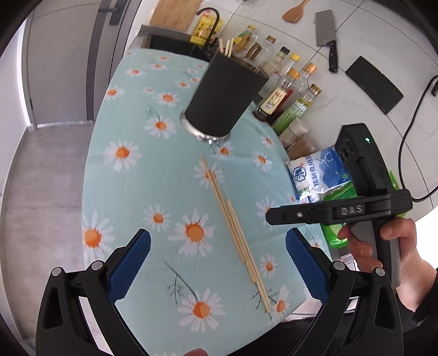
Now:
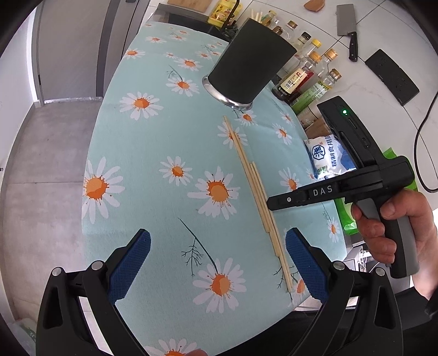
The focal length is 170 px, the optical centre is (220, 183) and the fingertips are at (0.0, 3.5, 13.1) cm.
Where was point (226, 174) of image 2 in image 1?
[201, 215]
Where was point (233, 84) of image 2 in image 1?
[208, 120]
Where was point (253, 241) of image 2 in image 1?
[229, 272]
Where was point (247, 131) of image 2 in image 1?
[224, 166]
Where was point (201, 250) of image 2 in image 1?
[182, 283]
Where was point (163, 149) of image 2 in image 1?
[144, 199]
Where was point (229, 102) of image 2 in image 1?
[206, 137]
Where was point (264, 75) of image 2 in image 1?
[239, 105]
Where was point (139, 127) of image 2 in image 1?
[122, 179]
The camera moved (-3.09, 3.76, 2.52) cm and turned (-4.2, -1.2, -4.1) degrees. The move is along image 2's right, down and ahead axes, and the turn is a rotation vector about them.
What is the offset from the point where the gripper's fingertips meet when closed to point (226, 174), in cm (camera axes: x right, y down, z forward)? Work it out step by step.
Match in image 1: (201, 215)
Lens distortion: small
With the camera's turn undone = (201, 215) rotated by (4.2, 1.2, 4.1) degrees = (203, 201)
Disparity in y = 201 - 174 = 27 px
Pixels from centre = 201 - 183 = 18 px
Depth = (focal length * move down - pixels from centre * move ahead) / disparity = (170 * 3.76 - 18 * 2.52) / 27 = (639.2 - 45.36) / 27 = 593.84 / 27 = 22.0 cm
Right of the camera = (x - centre x) * depth / focal length = (226 - 220) * 22.0 / 170 = 0.8 cm
Down from the camera = (y - centre y) * depth / focal length = (174 - 183) * 22.0 / 170 = -1.2 cm
Offset = (right, down, depth) - fingertips = (0.8, -1.2, 22.0) - (0.0, 3.5, 13.1) = (0.8, -4.7, 8.9) cm
Would the fingertips close on that exact spot? no
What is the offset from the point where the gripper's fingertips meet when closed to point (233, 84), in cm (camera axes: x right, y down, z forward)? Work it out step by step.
Match in image 1: (208, 120)
Lens distortion: too large to triangulate
Estimated depth: about 26.2 cm
Right of the camera: about 2.4 cm
Down from the camera: about -17.4 cm
Offset = (right, down, depth) - fingertips = (2.4, -17.4, 26.2) - (0.0, 3.5, 13.1) = (2.4, -20.9, 13.1) cm
Would the fingertips close on that exact spot? no
